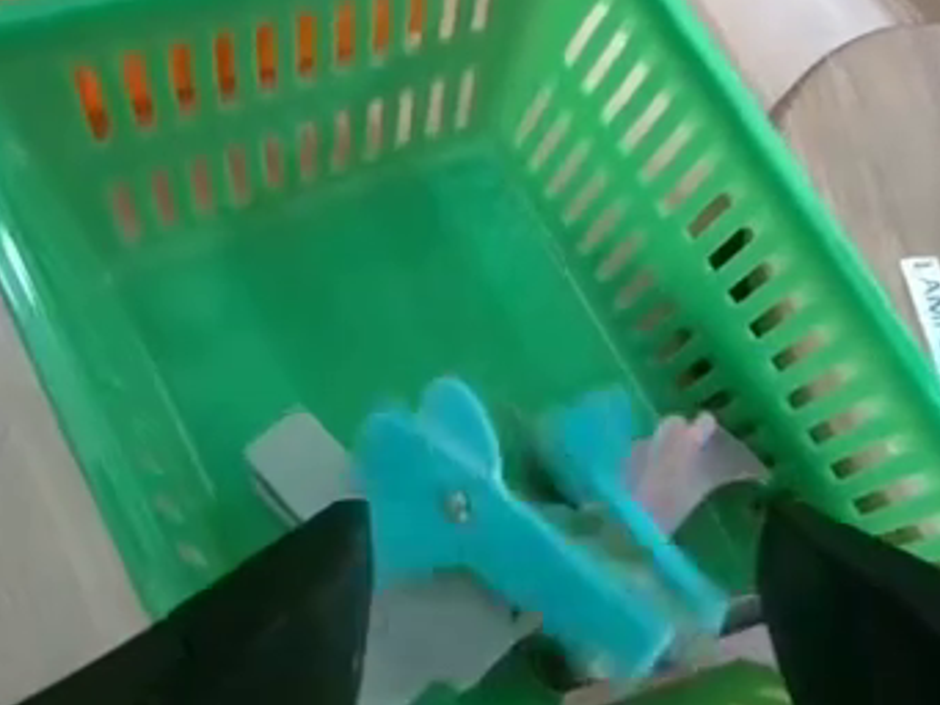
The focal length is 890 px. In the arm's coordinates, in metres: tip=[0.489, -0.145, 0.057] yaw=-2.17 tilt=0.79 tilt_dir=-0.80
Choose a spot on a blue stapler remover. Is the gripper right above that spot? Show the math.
Blue stapler remover: pixel (519, 546)
Where the gripper would land: (554, 555)
Gap right in the picture ≈ -0.005 m
Gap up in the picture ≈ 0.002 m
Picture right, in the arm's axes = (cos(yaw), sin(yaw)) = (cos(-2.17), sin(-2.17)) = (-0.564, -0.826)
Picture up, in the arm's axes = (-sin(yaw), cos(yaw)) = (0.826, -0.564)
Move = gap right × picture right + gap up × picture up = -0.005 × (-0.564, -0.826) + 0.002 × (0.826, -0.564) = (0.004, 0.003) m
Target = tip + move = (0.489, -0.145) + (0.004, 0.003) = (0.493, -0.142) m
Distance to move = √(0.004² + 0.003²) = 0.005 m
Lined up (within 0.02 m)? 0.005 < 0.02, so yes
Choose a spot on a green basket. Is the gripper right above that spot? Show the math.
Green basket: pixel (753, 356)
Where the gripper would land: (554, 555)
Gap right in the picture ≈ 0.042 m
Gap up in the picture ≈ 0.041 m
Picture right, in the arm's axes = (cos(yaw), sin(yaw)) = (cos(-2.17), sin(-2.17)) = (-0.564, -0.826)
Picture up, in the arm's axes = (-sin(yaw), cos(yaw)) = (0.826, -0.564)
Move = gap right × picture right + gap up × picture up = 0.042 × (-0.564, -0.826) + 0.041 × (0.826, -0.564) = (0.010, -0.058) m
Target = tip + move = (0.489, -0.145) + (0.010, -0.058) = (0.499, -0.203) m
Distance to move = √(0.010² + (-0.058)²) = 0.059 m
Lined up (within 0.02 m)? 0.059 ≥ 0.02, so no
